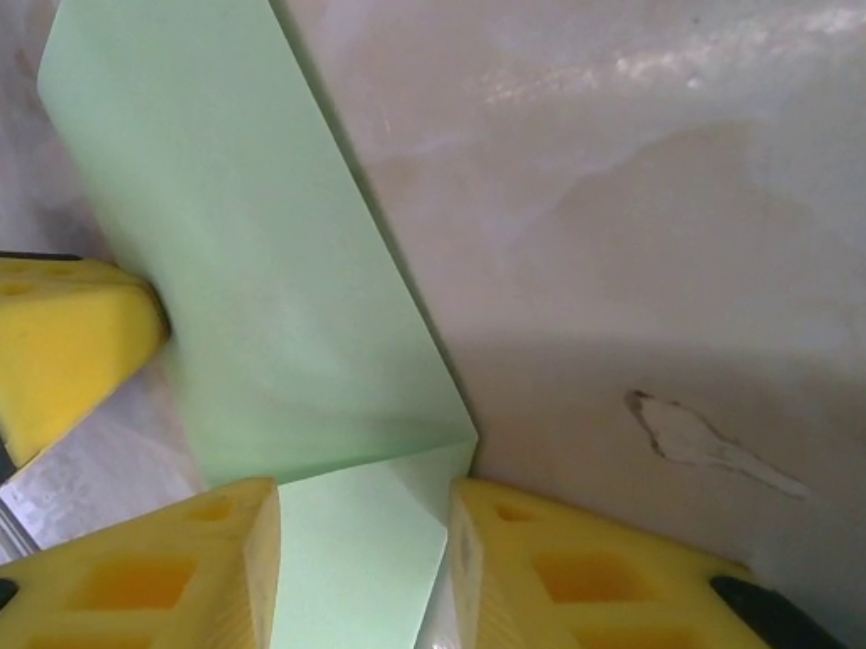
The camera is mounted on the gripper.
Sideways adjustment for the paper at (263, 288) in cm? Positive means left.
1.8
How far is the small scuff from the end of the gripper fingers in cm?
4.7
